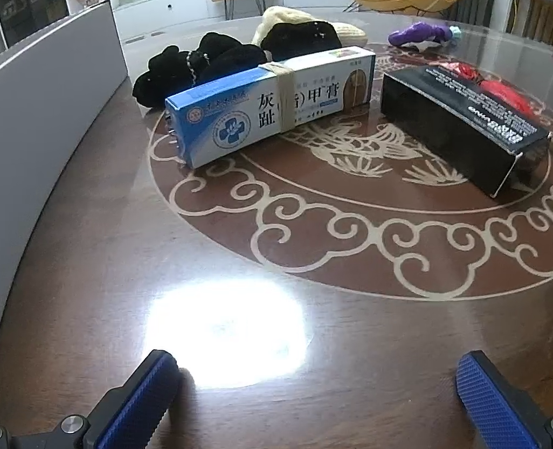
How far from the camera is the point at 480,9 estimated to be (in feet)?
5.680

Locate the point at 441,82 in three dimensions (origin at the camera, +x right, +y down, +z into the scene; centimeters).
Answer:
(10.4, -9.6, 18.4)

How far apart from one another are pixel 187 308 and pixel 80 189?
13.5cm

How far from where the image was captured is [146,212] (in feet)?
0.580

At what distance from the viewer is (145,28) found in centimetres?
226.2

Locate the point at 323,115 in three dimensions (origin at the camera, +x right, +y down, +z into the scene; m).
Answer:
(0.031, -0.077, 0.223)

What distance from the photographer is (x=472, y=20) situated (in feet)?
6.019

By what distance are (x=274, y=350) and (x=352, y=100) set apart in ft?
0.585

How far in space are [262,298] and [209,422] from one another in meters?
0.054

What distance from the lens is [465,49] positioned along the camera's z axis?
34.6 centimetres

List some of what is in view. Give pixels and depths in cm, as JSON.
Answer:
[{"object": "black box", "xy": [464, 122], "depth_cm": 15.6}, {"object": "table", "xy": [324, 316], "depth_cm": 12.6}]

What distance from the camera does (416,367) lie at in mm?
107

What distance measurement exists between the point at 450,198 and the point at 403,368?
100 millimetres

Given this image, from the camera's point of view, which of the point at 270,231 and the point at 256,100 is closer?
the point at 270,231

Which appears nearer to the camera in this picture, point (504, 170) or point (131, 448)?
point (131, 448)

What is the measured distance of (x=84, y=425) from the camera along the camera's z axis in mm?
65

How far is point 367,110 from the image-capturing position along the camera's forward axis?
8.94 inches

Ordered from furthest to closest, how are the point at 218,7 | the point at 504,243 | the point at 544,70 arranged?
the point at 218,7
the point at 544,70
the point at 504,243
